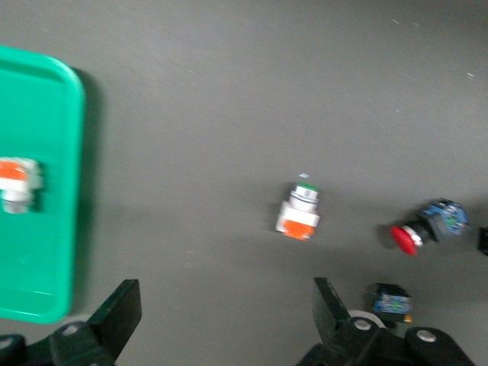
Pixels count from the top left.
Relative to my fingers, the green tray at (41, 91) is on my left.
As shown by the wrist cam, the gripper reaches the green tray in aim by moving up.
The fingertips would draw even with the green tray after a forward move of 0.19 m.
